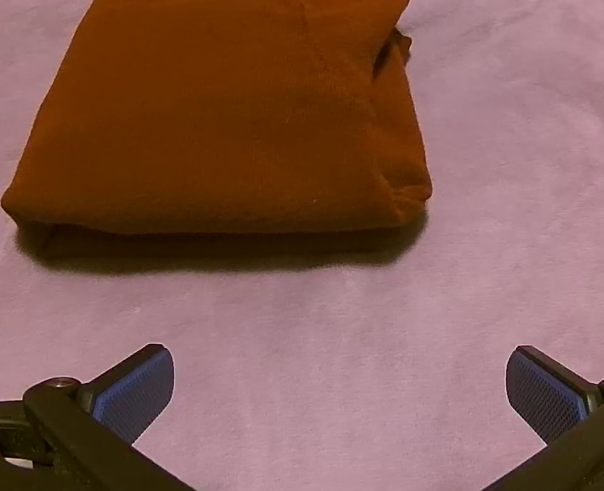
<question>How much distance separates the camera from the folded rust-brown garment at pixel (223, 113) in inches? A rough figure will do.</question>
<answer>11</answer>
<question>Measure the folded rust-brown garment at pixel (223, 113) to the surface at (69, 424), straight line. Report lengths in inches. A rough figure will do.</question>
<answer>9</answer>
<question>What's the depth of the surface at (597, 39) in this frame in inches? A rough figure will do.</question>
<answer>14</answer>
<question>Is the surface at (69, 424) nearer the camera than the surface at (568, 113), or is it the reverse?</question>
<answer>surface at (69, 424)</answer>
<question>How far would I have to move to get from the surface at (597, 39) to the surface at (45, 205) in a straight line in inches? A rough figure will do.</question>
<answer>16</answer>
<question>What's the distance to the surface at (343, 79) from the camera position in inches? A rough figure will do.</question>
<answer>11</answer>
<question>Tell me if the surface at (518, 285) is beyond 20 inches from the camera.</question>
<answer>No.</answer>
